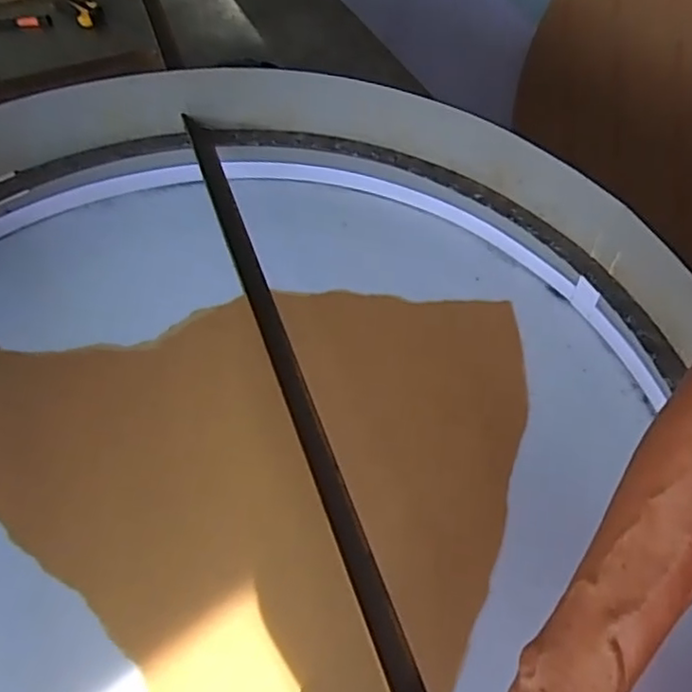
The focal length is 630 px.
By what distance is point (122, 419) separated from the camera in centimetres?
61.8

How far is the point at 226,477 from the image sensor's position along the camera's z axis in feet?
1.957

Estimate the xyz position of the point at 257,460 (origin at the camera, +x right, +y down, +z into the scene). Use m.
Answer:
(-0.083, 0.107, 0.600)

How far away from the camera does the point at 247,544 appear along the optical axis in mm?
567

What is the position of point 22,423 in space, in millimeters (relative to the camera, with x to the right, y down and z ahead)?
(-314, 74, 626)

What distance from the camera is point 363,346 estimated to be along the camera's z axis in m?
0.603

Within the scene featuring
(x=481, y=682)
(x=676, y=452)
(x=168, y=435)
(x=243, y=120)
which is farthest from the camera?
(x=243, y=120)

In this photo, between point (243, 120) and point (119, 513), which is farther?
point (243, 120)

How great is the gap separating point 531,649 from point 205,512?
0.325 meters

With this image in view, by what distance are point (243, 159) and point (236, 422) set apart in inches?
13.04

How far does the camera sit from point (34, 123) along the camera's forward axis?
0.664m

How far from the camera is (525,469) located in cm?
56.7

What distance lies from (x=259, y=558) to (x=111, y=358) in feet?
0.829

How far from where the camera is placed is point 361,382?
58.9cm

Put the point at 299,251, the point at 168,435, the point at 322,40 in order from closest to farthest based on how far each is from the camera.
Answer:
the point at 168,435
the point at 299,251
the point at 322,40

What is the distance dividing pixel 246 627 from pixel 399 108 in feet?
1.661

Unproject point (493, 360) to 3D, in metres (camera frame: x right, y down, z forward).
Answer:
(0.143, 0.013, 0.605)

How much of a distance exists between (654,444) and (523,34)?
1611mm

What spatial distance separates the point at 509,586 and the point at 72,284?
0.587 metres

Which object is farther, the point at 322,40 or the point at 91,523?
the point at 322,40

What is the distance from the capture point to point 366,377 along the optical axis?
59.2cm

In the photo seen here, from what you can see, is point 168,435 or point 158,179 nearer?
point 168,435

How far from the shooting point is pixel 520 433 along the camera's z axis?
1.900 ft
